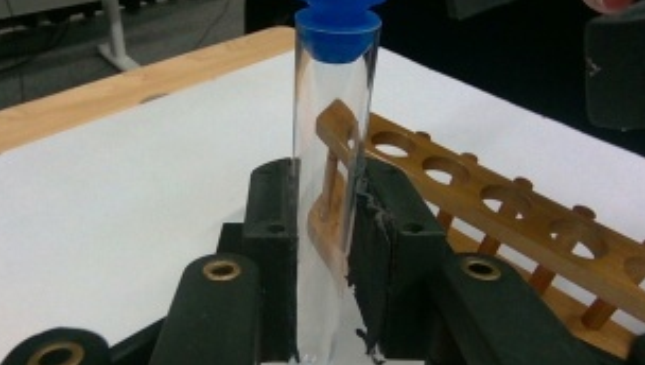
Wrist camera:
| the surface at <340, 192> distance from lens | 3.1 inches |
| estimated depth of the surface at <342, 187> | 3.1 inches |
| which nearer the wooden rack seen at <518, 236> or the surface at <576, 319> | The wooden rack seen at <518, 236> |
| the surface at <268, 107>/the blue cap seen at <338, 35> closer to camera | The blue cap seen at <338, 35> |
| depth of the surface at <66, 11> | 76.1 inches |
